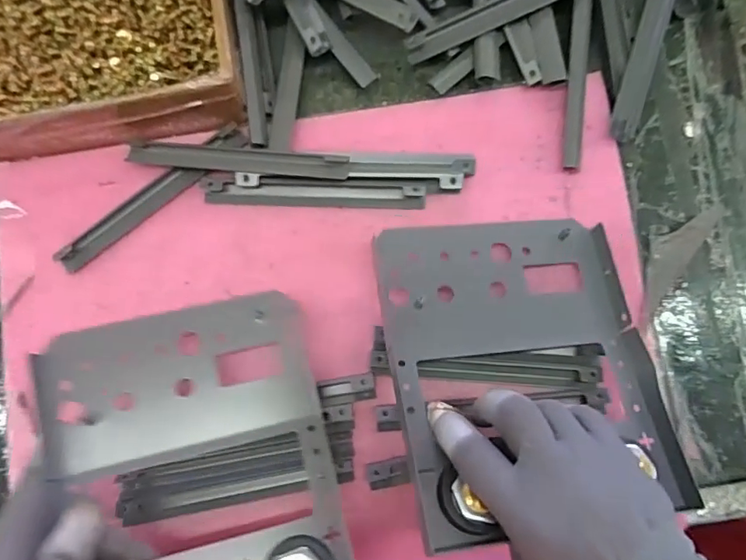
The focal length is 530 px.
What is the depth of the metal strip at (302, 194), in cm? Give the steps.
Endpoints: (204, 190), (425, 197)
Actual size ~ 14.8 cm
Apparent size = sqrt((425 - 204)**2 + (197 - 190)**2) = 221 px
Depth = focal length * actual size / apparent size = 530 * 14.8 / 221 = 35.5 cm
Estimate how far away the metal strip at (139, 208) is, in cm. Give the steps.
Endpoints: (62, 266), (242, 131)
Actual size ~ 15.0 cm
Apparent size = sqrt((242 - 62)**2 + (266 - 131)**2) = 225 px
Depth = focal length * actual size / apparent size = 530 * 15.0 / 225 = 35.3 cm
